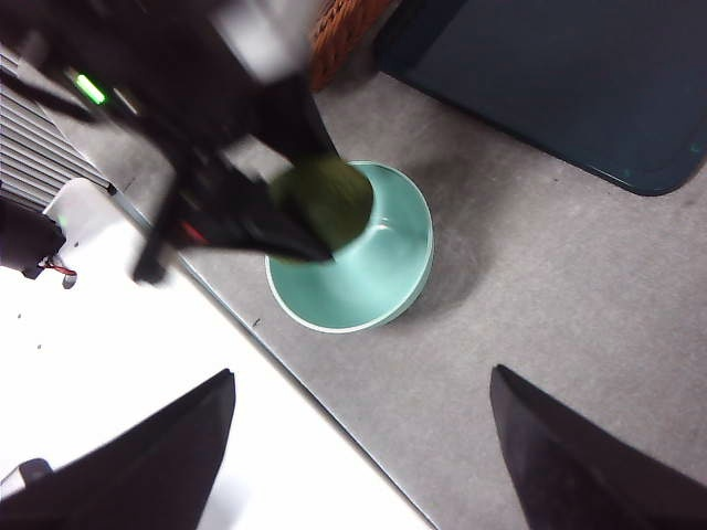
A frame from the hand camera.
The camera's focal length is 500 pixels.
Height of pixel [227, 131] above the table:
196 mm
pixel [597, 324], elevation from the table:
0 mm
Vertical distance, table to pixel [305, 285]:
28 mm
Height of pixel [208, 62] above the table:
220 mm
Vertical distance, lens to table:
335 mm
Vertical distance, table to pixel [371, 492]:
0 mm
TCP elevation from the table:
218 mm
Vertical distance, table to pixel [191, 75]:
220 mm
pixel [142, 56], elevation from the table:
233 mm
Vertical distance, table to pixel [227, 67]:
214 mm
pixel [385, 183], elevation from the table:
41 mm
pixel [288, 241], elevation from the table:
144 mm
